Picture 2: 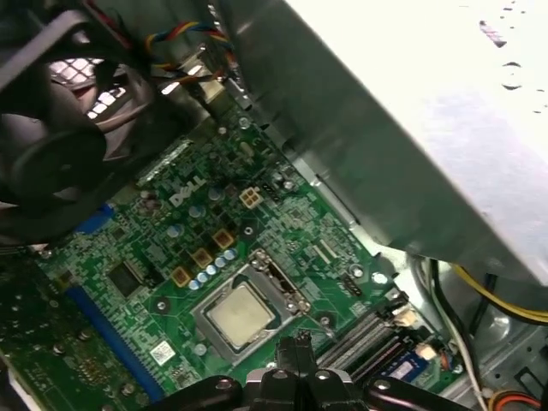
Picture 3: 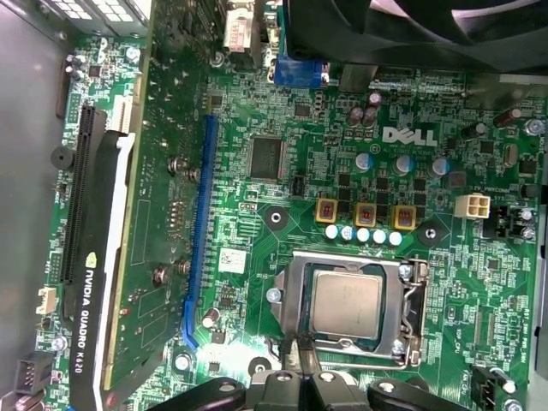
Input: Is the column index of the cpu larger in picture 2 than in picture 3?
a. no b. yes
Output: a.
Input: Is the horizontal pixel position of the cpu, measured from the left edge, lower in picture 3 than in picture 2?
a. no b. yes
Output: a.
